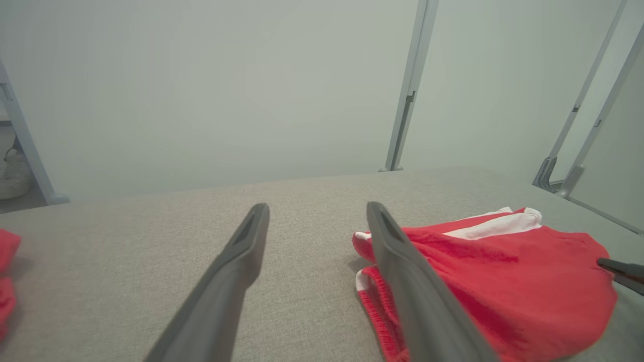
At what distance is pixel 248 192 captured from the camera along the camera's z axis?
39.6cm

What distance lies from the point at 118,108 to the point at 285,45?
1.334 feet

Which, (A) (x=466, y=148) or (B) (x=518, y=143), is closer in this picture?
(A) (x=466, y=148)

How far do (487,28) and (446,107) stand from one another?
0.26m

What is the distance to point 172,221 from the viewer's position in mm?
307

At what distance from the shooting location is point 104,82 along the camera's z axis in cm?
50.9

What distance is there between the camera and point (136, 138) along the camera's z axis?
1.901ft

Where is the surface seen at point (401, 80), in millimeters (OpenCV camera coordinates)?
(241, -339, 744)

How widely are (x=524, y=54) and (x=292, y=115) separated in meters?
0.86

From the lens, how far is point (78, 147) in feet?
1.79

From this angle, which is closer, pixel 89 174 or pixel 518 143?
pixel 89 174

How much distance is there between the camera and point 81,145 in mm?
547

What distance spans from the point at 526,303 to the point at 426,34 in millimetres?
744

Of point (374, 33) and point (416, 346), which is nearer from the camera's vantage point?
point (416, 346)

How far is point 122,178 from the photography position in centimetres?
61.1

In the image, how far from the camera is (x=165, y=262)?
243 millimetres

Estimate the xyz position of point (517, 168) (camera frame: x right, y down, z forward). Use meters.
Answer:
(0.936, -0.115, 1.158)
